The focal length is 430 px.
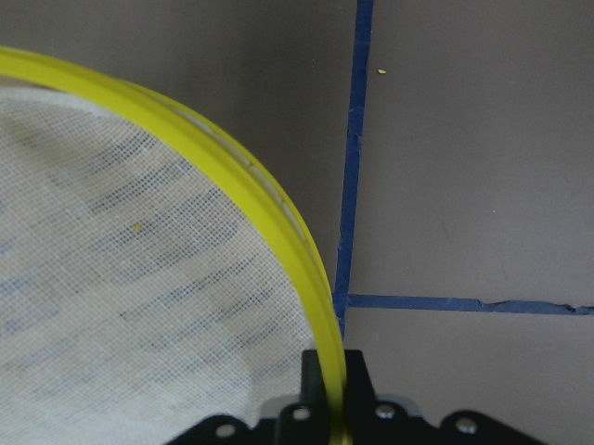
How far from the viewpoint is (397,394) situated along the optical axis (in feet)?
1.108

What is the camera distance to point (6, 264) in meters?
0.151

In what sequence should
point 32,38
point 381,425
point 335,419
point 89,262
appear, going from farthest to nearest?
point 32,38 > point 89,262 > point 335,419 > point 381,425

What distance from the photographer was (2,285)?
0.503 ft

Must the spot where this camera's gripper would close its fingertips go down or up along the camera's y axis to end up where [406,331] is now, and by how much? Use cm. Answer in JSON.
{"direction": "down", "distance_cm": 2.4}

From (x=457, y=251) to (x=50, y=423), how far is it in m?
0.260

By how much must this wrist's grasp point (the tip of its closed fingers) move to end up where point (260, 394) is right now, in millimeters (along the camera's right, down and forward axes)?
(-27, 10, 8)

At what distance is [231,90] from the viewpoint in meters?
0.278

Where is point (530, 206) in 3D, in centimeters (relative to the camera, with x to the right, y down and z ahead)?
(16.2, -1.1, 30.3)

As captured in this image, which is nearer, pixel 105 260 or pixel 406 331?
pixel 105 260

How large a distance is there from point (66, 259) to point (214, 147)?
0.079m

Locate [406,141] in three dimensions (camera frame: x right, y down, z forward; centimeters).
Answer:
(7.2, -5.4, 28.9)

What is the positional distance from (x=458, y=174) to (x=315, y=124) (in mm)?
105

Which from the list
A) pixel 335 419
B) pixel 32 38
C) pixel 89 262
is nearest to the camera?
pixel 335 419

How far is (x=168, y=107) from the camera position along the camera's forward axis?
11.7cm

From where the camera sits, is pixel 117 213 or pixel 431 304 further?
pixel 431 304

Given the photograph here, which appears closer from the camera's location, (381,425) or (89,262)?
(381,425)

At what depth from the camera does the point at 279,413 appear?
0.378ft

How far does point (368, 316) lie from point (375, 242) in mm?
58

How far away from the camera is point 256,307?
0.519 feet

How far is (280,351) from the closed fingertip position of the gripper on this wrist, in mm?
21

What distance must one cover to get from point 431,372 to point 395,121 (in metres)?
0.192

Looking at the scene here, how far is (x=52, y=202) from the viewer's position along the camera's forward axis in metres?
0.146

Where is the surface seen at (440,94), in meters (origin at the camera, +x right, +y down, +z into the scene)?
(0.092, -0.084, 0.282)

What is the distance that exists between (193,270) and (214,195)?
0.030m

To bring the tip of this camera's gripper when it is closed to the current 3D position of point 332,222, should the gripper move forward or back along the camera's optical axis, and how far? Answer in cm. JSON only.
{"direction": "forward", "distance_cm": 14.2}

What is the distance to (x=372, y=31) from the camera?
0.272 metres
